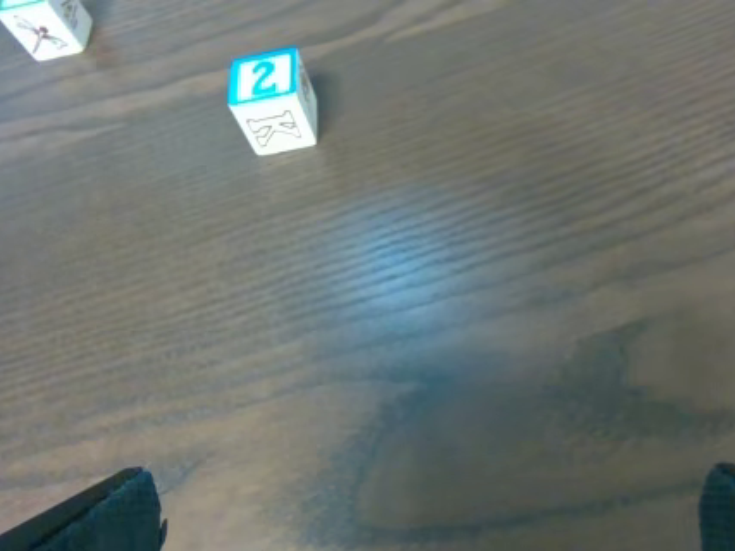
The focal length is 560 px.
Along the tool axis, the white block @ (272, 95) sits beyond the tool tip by 6.6 in.
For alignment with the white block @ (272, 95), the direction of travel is left.
